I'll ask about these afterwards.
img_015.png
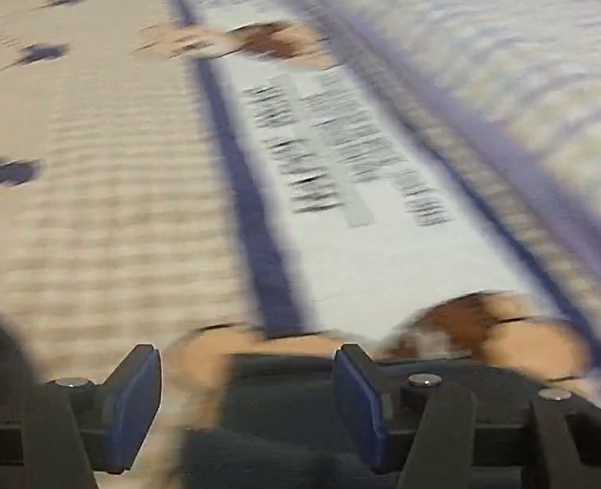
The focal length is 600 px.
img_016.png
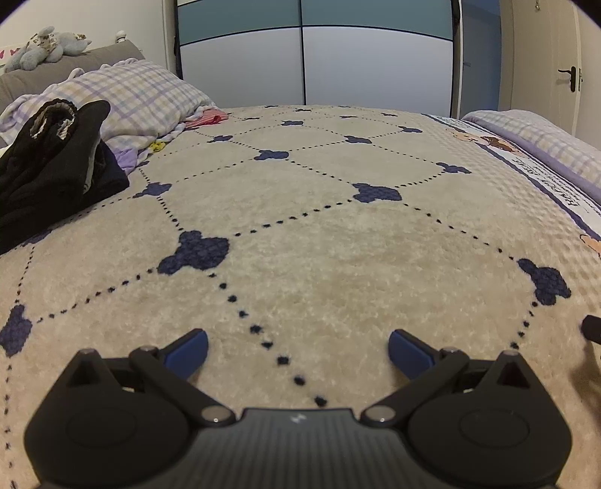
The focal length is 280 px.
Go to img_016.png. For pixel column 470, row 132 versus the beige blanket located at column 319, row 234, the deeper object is pixel column 470, row 132.
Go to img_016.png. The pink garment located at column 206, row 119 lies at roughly 783 millimetres from the camera.
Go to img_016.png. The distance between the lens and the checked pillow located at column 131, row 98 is 545 millimetres.
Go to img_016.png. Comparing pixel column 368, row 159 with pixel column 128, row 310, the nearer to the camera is pixel column 128, row 310.
